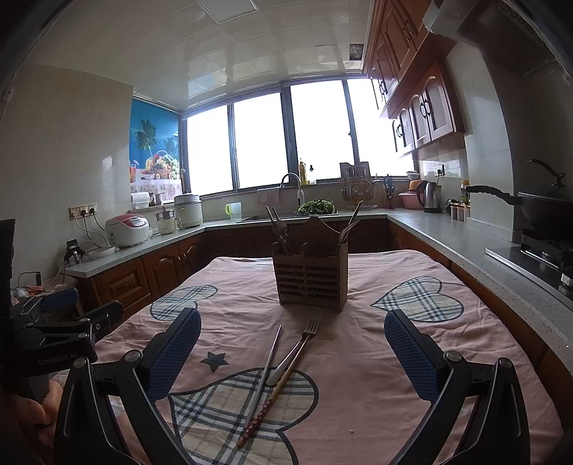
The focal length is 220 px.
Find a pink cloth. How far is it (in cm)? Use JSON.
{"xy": [367, 394], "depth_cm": 21.2}
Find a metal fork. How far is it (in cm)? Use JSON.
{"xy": [311, 330], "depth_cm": 37.0}
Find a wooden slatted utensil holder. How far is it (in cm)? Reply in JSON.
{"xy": [307, 280], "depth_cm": 44.2}
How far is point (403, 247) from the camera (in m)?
1.08
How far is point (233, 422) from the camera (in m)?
0.19
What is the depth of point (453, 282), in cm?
42.7
